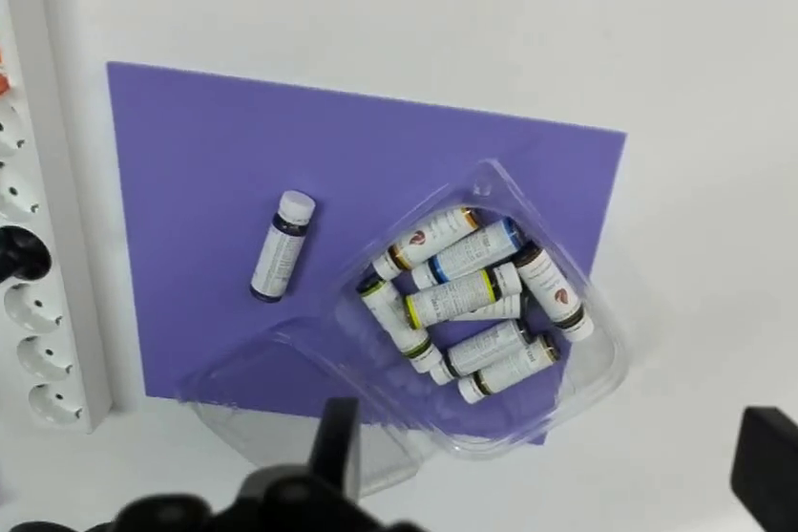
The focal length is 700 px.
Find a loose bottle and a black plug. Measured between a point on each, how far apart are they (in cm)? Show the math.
Loose bottle: at (280, 250), depth ≈ 47.7 cm
Black plug: at (17, 257), depth ≈ 45.8 cm
Difference in the image plane ≈ 16.8 cm
Depth difference = 47.7 − 45.8 = 1.9 cm
Total distance = √(difference in the image plane² + depth difference²) = √(16.8² + 1.9²) = 16.9 cm
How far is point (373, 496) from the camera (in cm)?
63.5
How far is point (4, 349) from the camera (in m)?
0.563
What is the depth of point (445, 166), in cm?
46.4
